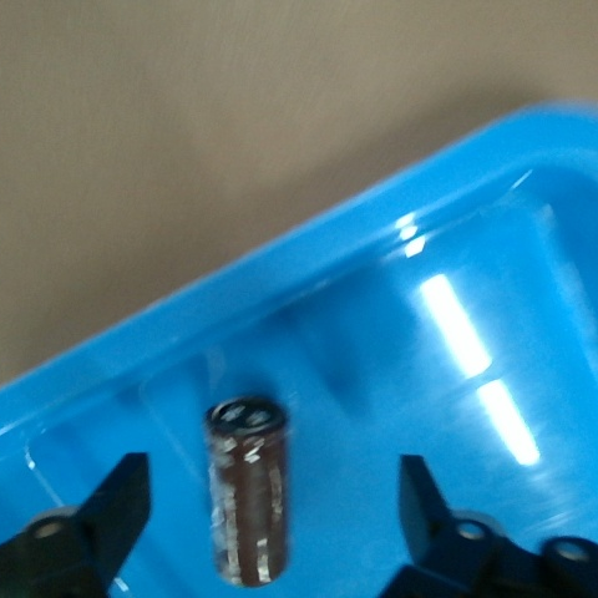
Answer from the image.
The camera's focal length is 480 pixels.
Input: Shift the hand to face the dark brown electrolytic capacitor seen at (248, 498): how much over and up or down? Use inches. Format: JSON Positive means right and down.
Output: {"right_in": -0.4, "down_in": 0.2}
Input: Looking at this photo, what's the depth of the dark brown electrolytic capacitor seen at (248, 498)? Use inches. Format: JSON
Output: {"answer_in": 6.6}
